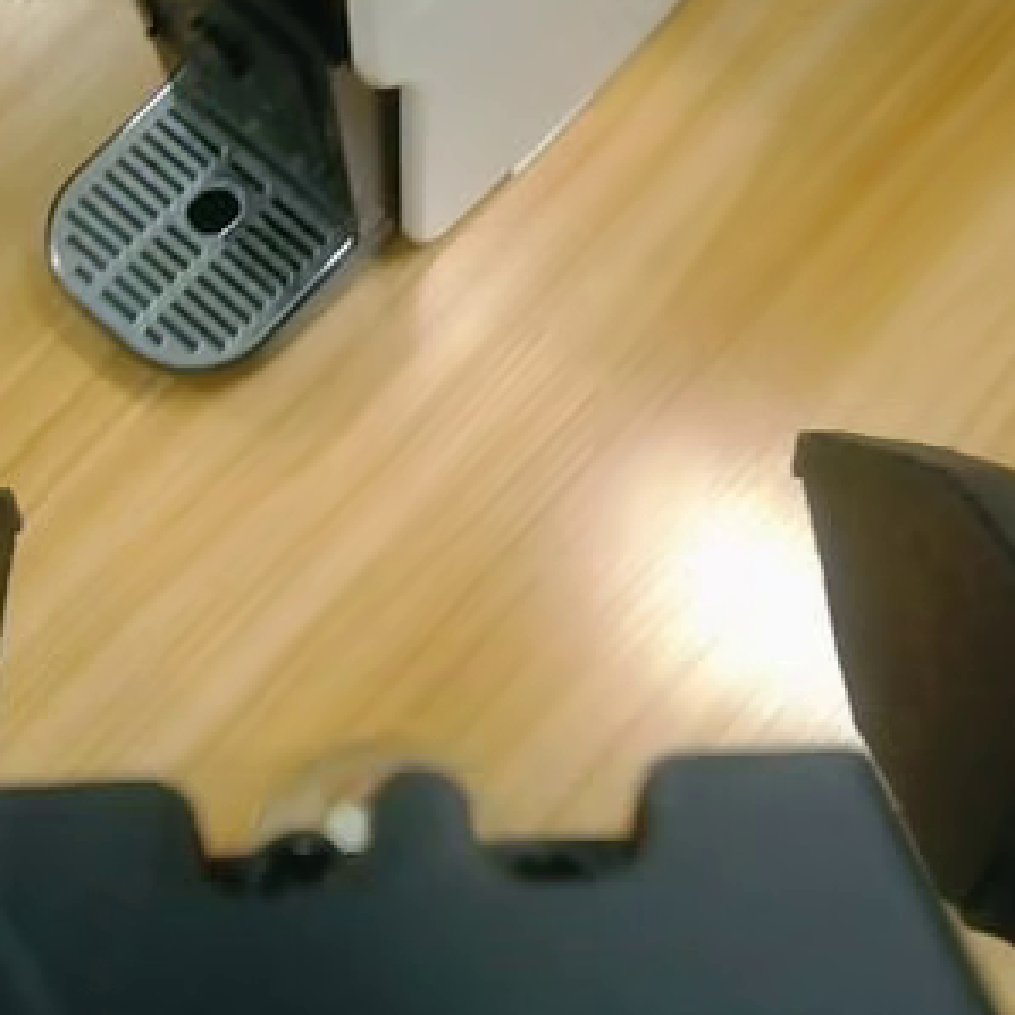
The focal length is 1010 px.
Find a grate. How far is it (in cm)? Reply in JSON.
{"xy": [189, 243], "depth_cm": 32.4}
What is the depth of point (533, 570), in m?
0.334
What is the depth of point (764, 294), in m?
0.350
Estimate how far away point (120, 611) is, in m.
0.331
